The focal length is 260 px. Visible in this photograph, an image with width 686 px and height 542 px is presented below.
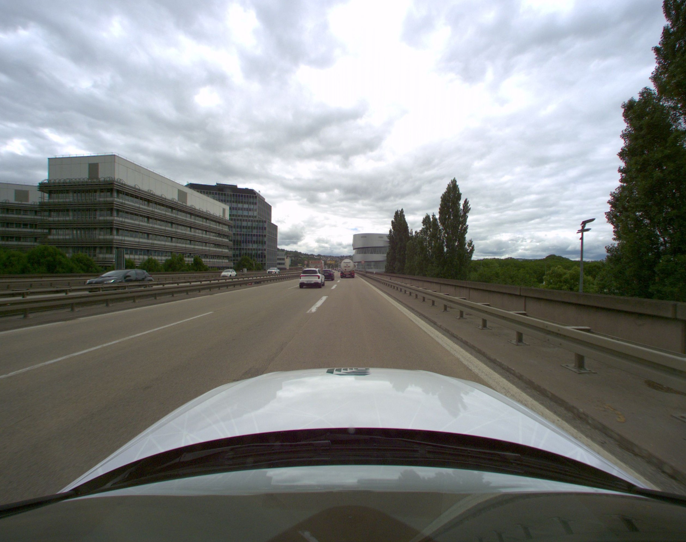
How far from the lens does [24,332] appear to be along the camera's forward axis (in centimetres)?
670

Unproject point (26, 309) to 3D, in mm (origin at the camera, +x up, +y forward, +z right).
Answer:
(-1243, 8729, -10373)

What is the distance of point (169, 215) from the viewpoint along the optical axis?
251 ft

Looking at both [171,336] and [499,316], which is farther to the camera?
[171,336]

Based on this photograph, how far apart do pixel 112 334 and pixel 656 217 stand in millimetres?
19656

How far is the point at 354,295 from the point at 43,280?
81.6 ft

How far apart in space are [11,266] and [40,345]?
134 ft

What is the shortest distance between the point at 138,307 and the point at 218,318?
18.4ft

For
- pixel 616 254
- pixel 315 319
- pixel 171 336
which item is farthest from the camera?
pixel 616 254

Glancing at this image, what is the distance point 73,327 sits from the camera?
721cm

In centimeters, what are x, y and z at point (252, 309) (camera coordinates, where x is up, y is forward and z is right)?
(-149, 1041, -356)

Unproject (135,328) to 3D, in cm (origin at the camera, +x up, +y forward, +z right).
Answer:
(-152, 711, -555)

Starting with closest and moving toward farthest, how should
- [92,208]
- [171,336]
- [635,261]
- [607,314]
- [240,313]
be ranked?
1. [607,314]
2. [171,336]
3. [240,313]
4. [635,261]
5. [92,208]

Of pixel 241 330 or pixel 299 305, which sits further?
pixel 299 305

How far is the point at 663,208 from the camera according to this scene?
39.6ft

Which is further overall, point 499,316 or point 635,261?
point 635,261

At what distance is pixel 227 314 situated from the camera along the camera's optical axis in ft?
30.0

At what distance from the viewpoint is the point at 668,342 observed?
3.48 metres

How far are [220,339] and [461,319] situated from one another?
6274 mm

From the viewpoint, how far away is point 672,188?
34.8 ft

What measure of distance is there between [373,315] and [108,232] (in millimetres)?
74906

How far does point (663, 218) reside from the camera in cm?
1107

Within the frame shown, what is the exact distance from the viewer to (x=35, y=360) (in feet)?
15.0
